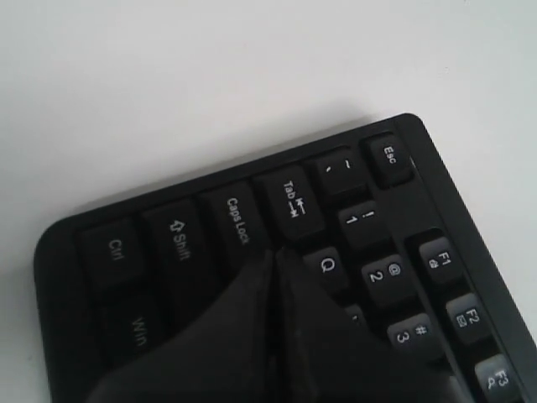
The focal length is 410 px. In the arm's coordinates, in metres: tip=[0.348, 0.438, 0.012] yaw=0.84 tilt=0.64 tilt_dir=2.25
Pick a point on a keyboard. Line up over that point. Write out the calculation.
Keyboard: pixel (362, 199)
Spot straight below the gripper: (262, 300)
Gap right in the image ≈ 0.031 m
Gap up in the image ≈ 0.033 m
Image right, in the arm's axes = (cos(yaw), sin(yaw)) = (cos(0.84), sin(0.84)) = (0.667, 0.745)
Image up, in the arm's axes = (-sin(yaw), cos(yaw)) = (-0.745, 0.667)
Move = gap right · image right + gap up · image up = 0.031 · (0.667, 0.745) + 0.033 · (-0.745, 0.667) = (-0.004, 0.045) m
Target = tip + move = (0.348, 0.438) + (-0.004, 0.045) = (0.344, 0.483) m
Distance to move = √((-0.004)² + 0.045²) = 0.045 m
Lined up to begin with (within 0.02 m)? 0.045 ≥ 0.02, so no
